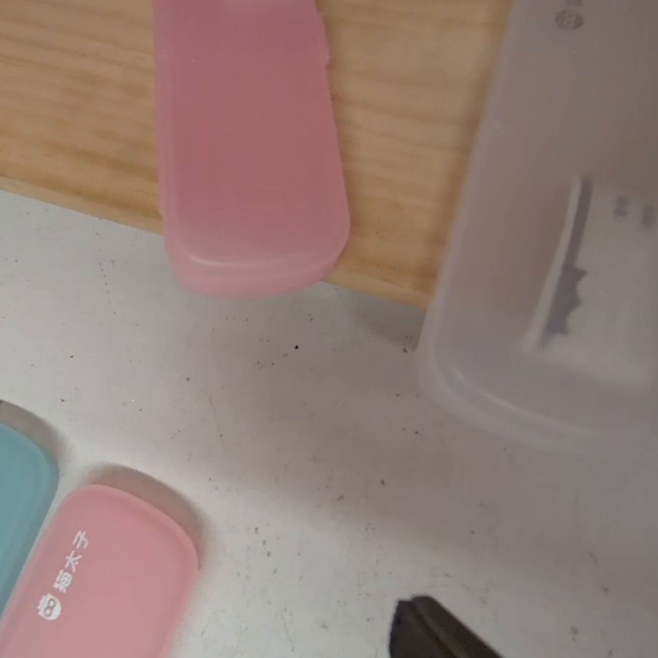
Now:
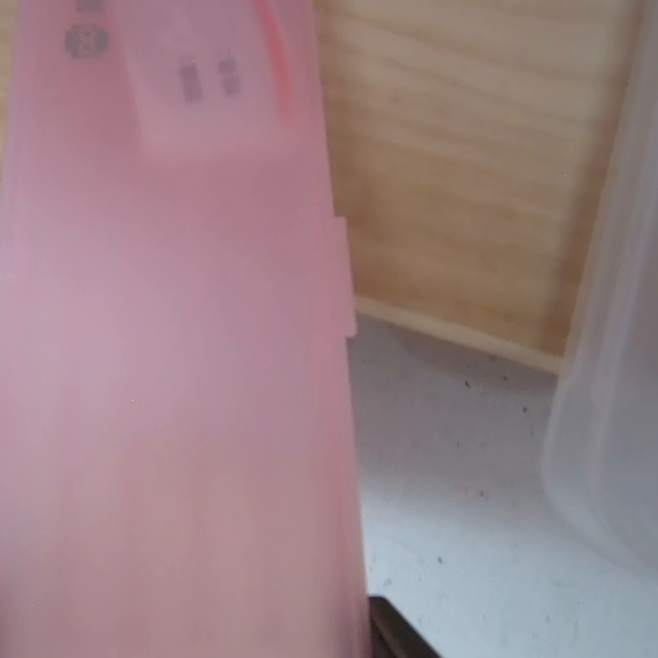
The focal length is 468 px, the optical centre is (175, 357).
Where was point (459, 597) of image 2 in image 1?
[396, 512]
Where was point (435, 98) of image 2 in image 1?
[346, 135]
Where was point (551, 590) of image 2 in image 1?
[473, 510]
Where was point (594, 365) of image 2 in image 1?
[435, 289]
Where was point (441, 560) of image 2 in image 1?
[382, 483]
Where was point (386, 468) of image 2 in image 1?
[339, 412]
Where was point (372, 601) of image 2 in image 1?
on the gripper
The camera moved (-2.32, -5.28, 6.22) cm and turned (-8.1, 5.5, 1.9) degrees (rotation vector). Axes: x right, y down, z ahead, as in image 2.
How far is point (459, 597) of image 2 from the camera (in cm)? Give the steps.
In image 1: (396, 512)
Lens distortion: small, but non-square pixels can throw off triangulation
Depth ≈ 18.0 cm
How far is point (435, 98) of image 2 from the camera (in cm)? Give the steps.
In image 1: (346, 135)
Lens distortion: small, but non-square pixels can throw off triangulation
Depth ≈ 13.7 cm
